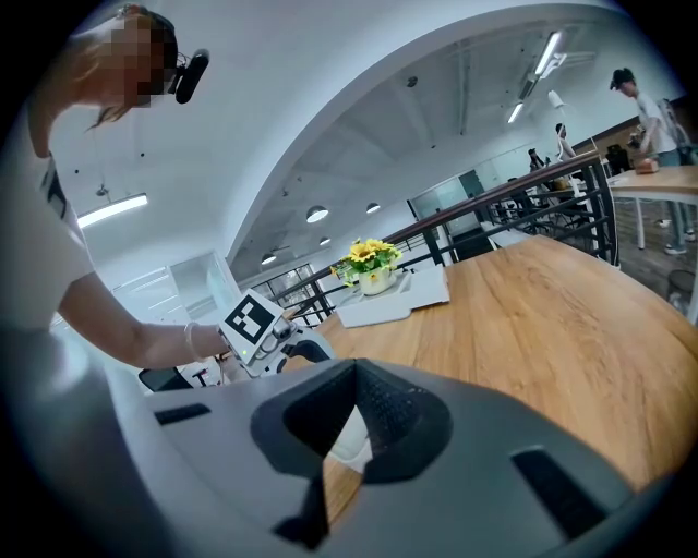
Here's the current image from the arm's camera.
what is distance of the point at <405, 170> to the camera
17.8ft
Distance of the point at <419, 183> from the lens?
18.1ft
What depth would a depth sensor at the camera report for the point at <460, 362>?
0.7ft
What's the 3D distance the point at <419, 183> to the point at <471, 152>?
7.5ft
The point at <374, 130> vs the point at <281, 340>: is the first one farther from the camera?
yes
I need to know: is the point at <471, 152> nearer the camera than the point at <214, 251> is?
no
